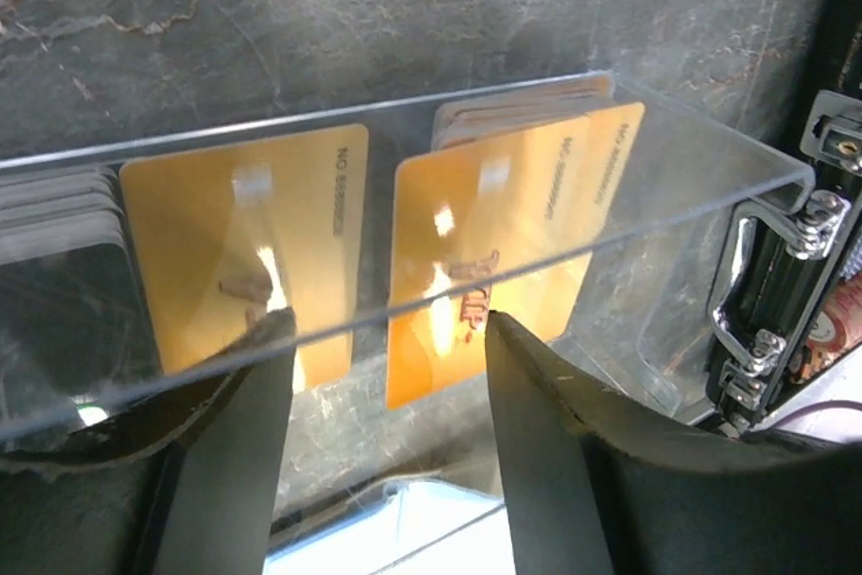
### Left or right: where is the gold card at (x=245, y=212) relative to the jaws?
Options: right | left
left

### In the direction the fingers point, how far is the gold card at (x=245, y=212) ahead of the jaws?
0.4 inches.

